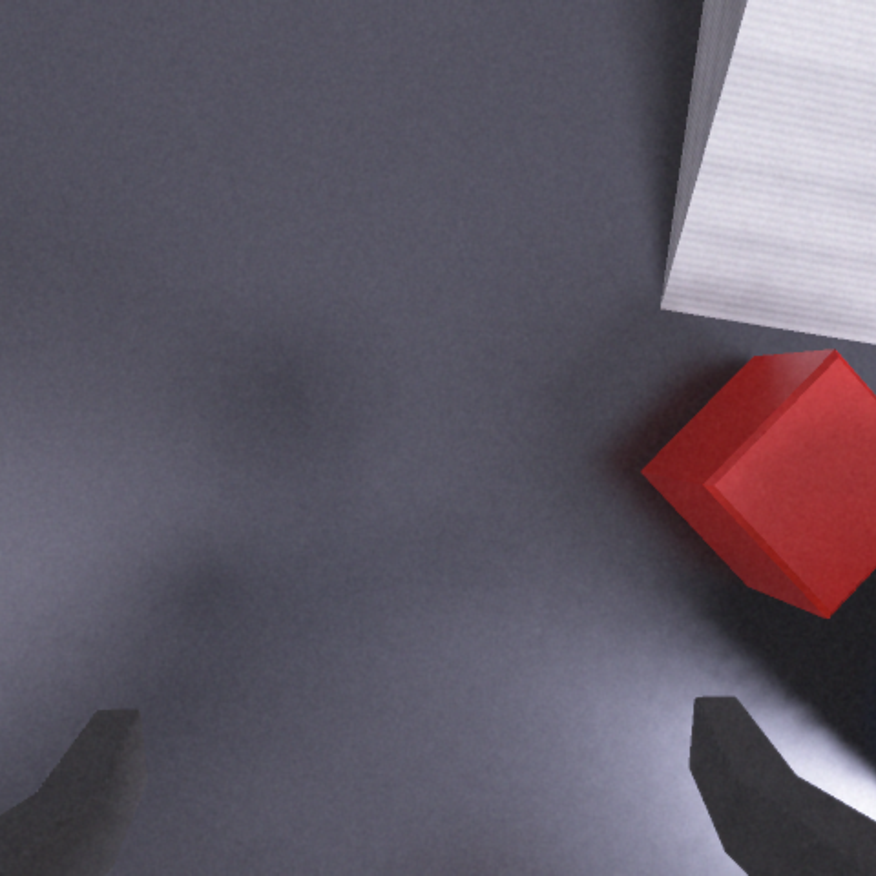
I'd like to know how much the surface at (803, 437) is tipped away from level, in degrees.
0°.
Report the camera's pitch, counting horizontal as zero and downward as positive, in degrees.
81°.
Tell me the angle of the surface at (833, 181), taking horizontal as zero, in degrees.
23°.
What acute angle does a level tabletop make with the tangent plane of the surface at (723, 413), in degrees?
90°.
